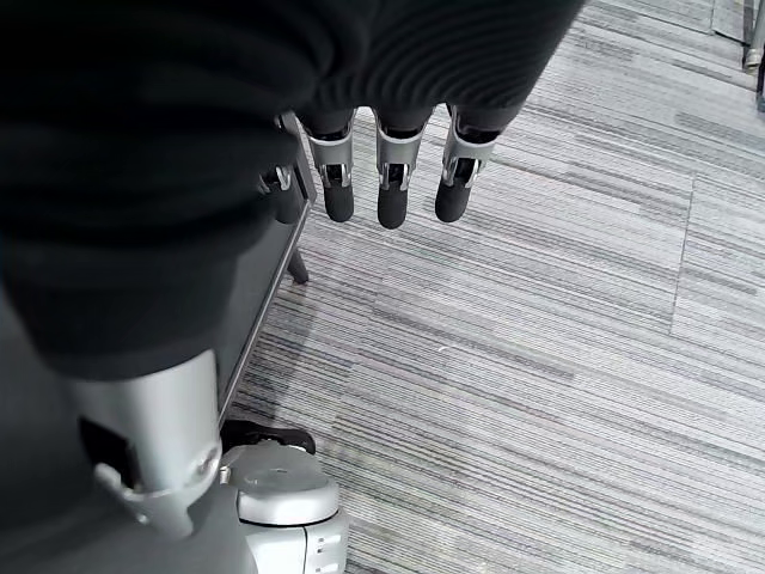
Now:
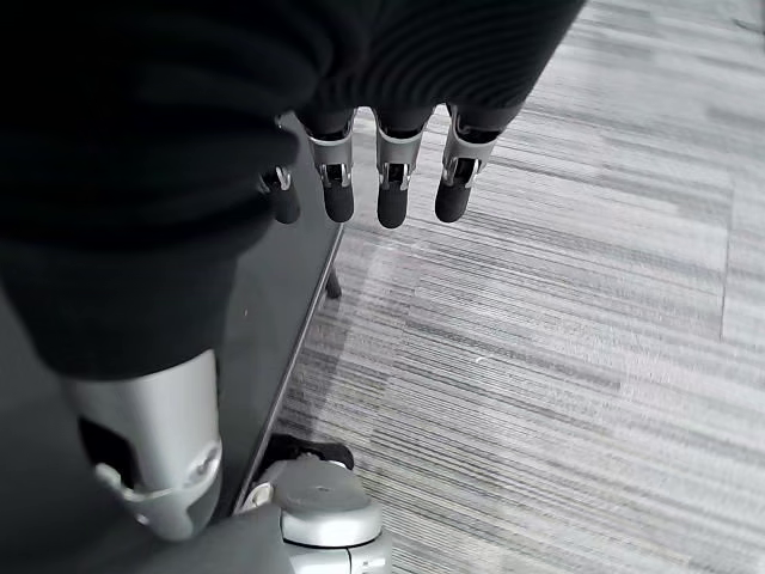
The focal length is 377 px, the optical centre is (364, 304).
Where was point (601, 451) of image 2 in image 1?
[553, 438]
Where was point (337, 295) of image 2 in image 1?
[304, 281]
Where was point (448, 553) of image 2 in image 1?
[405, 535]
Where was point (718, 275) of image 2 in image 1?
[672, 274]
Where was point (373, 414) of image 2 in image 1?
[336, 401]
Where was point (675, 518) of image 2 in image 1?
[618, 503]
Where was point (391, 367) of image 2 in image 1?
[356, 355]
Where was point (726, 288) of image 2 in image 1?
[678, 287]
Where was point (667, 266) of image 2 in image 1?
[625, 263]
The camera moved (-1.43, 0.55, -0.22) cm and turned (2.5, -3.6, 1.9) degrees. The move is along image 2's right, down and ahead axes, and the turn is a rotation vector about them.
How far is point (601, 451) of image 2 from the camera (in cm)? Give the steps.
Match in image 1: (553, 438)
Lens distortion: small
With the camera's turn undone = (553, 438) rotated by (-2.5, 3.6, -1.9) degrees = (592, 455)
Disparity in x = 592 - 601 = -9 px, too small to triangulate
Depth ~ 53.5 cm
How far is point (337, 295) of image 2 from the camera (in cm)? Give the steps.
Match in image 1: (304, 281)
Lens distortion: small
With the camera's turn undone = (304, 281) rotated by (-2.5, 3.6, -1.9) degrees = (328, 299)
Disparity in x = 328 - 337 = -9 px, too small to triangulate
Depth ~ 61.9 cm
